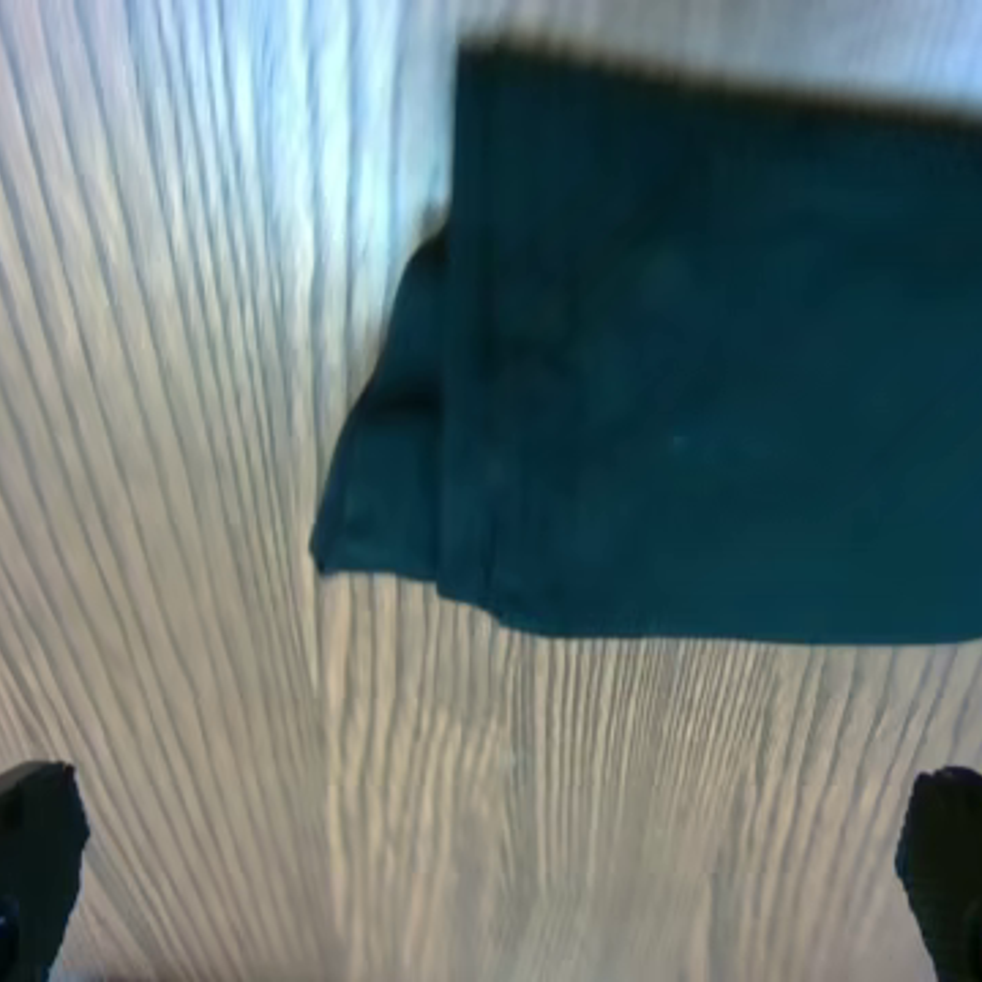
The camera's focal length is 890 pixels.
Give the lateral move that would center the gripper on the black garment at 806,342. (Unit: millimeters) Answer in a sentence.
I need to move sideways to line up with the black garment at 806,342, and the move is 73 millimeters right.
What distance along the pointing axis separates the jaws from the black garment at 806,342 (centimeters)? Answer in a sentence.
The remaining forward travel before the fingers are even with the black garment at 806,342 is 13.3 centimeters.
